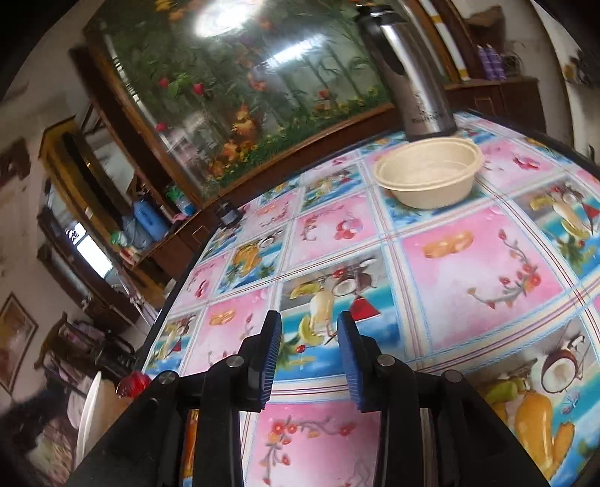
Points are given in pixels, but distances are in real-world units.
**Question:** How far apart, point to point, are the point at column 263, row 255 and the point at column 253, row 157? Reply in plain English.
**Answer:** The actual distance between the point at column 263, row 255 and the point at column 253, row 157 is close to 108.7 cm.

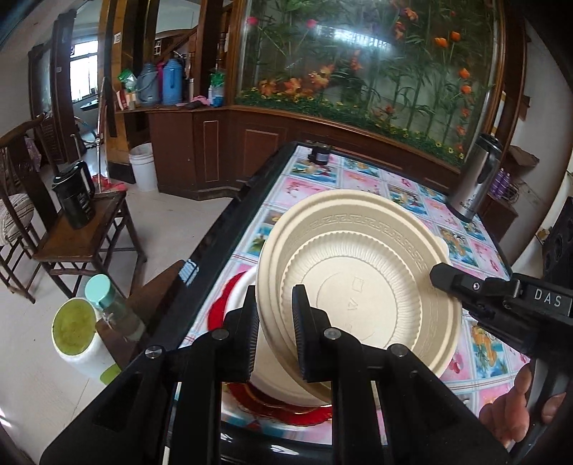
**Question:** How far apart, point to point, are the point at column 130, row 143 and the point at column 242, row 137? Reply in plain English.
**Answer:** The actual distance between the point at column 130, row 143 and the point at column 242, row 137 is close to 110.2 cm.

